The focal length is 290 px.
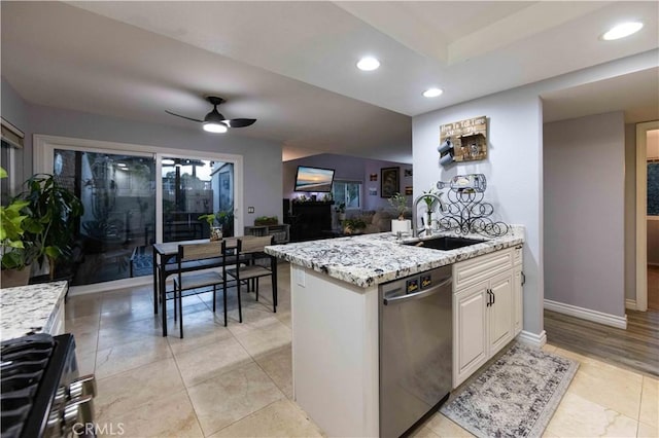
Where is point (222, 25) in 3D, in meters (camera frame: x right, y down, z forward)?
(-0.59, -1.07, 1.59)

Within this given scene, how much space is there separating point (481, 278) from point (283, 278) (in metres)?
3.29

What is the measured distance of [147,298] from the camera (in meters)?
3.67

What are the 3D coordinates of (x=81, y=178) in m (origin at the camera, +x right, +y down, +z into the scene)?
(-3.40, -0.56, 3.94)

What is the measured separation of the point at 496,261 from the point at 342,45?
6.04ft

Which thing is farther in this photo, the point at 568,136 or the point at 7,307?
the point at 568,136

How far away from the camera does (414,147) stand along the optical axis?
10.8ft

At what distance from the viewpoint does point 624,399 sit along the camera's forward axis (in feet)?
5.77

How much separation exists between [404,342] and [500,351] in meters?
1.50

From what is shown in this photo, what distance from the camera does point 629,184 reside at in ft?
10.2

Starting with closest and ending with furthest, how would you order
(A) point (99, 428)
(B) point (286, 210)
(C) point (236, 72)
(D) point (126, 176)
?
(A) point (99, 428), (C) point (236, 72), (D) point (126, 176), (B) point (286, 210)

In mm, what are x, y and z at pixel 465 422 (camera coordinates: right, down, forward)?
(765, 1140, 1607)

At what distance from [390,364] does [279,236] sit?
172 inches

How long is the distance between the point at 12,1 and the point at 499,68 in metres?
3.18

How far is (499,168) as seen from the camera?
2.62 metres

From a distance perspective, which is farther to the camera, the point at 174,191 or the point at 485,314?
the point at 174,191

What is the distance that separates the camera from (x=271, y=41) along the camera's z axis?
1.75 metres

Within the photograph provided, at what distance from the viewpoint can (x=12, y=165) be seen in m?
3.23

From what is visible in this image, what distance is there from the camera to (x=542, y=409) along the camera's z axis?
1683mm

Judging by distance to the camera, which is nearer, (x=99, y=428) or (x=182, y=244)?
(x=99, y=428)

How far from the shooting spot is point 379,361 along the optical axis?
1.30 m

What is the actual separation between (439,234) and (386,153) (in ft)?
15.5

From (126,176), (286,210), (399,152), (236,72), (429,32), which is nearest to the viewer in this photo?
(429,32)
